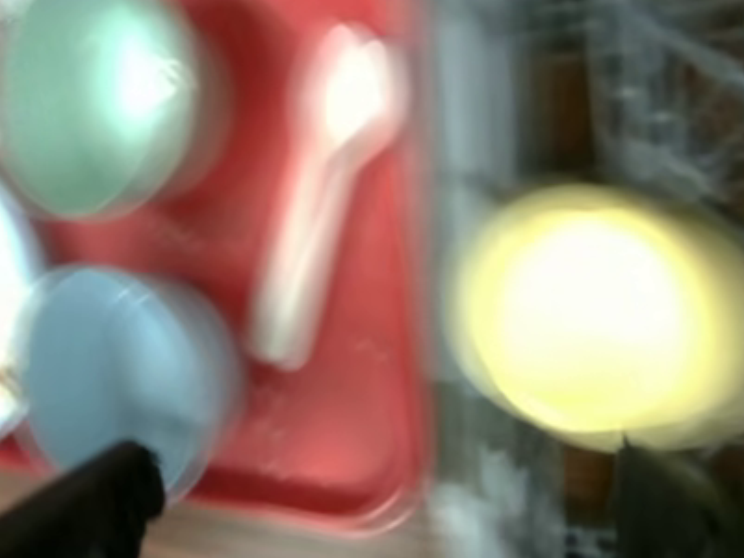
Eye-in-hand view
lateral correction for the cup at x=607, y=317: right
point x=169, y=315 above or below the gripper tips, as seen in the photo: above
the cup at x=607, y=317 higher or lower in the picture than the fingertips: higher
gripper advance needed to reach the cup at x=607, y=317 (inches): 1.8
